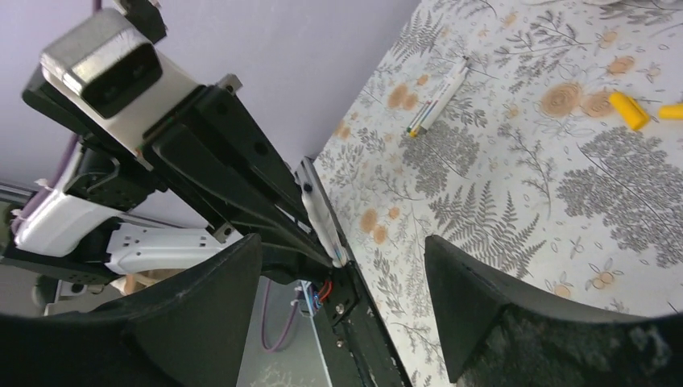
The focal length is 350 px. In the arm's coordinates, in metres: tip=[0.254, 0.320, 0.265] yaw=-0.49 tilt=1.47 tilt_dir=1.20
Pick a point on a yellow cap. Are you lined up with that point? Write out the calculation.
Yellow cap: at (627, 106)
Where the gripper would land, going straight down: (587, 317)
Gap right in the picture: about 0.091 m
Gap up in the picture: about 0.164 m
Picture right, in the arm's axes = (cos(yaw), sin(yaw)) = (cos(-0.49), sin(-0.49)) = (0.882, -0.471)
Picture up, in the arm's axes = (-sin(yaw), cos(yaw)) = (0.471, 0.882)
Move = gap right * picture right + gap up * picture up = 0.091 * (0.882, -0.471) + 0.164 * (0.471, 0.882) = (0.158, 0.102) m
Target = tip + move = (0.254, 0.320) + (0.158, 0.102) = (0.412, 0.422) m
Length of the move = sqrt(0.158^2 + 0.102^2) = 0.188 m
Lined up (within 0.02 m)? 0.188 >= 0.02, so no
